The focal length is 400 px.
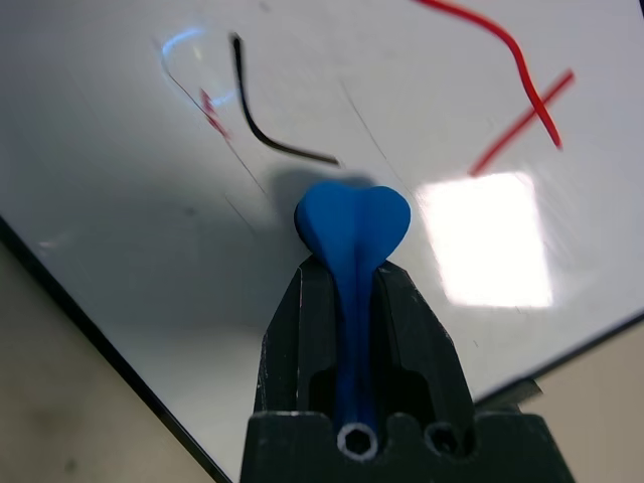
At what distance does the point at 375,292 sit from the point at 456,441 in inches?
1.73

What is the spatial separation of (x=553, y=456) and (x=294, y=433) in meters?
0.039

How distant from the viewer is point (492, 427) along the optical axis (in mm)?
63

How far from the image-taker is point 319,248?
10.8 cm

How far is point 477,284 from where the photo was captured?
138 millimetres

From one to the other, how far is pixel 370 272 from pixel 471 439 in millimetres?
51

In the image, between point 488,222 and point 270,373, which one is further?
point 488,222

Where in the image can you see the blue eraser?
(352, 223)

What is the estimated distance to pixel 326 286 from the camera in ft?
0.324

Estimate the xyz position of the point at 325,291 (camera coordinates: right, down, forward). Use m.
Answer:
(0.002, 0.012, 0.097)

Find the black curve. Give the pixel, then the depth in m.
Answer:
(256,132), 0.119 m

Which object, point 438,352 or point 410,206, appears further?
point 410,206

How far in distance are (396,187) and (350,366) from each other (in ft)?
0.189

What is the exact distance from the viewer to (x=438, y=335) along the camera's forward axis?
3.46 inches

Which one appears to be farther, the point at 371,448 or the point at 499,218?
the point at 499,218

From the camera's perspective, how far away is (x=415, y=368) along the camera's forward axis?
8.0 centimetres

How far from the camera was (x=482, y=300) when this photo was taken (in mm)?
140

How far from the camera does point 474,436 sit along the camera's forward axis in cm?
6.3

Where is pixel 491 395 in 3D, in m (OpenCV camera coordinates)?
(0.067, 0.059, 0.150)
